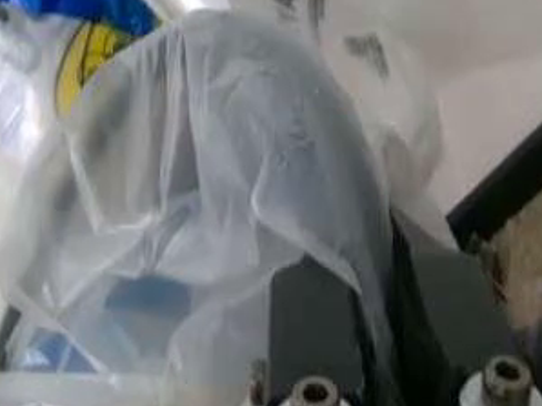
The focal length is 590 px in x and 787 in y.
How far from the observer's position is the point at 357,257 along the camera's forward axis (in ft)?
0.364

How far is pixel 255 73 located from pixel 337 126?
0.025 meters

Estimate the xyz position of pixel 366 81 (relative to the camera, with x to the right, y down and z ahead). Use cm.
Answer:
(6.6, -6.1, 40.4)

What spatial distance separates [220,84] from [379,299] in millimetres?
58

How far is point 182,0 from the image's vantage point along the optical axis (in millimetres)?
317

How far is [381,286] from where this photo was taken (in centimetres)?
11.2

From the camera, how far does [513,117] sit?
20.24 inches

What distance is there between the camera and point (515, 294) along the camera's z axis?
1.770 ft

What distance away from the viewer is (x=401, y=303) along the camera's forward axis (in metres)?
0.108

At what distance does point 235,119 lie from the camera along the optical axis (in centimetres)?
13.9

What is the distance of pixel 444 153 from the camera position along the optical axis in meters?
0.533

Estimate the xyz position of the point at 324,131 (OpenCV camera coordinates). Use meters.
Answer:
(0.011, -0.011, 0.123)

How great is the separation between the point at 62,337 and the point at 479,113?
1.352 ft

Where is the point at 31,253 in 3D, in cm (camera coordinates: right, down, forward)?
(-8.1, 1.3, 20.5)

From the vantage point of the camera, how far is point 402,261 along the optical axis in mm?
110

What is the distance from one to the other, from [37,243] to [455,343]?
15.9 cm

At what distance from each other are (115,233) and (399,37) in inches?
13.31
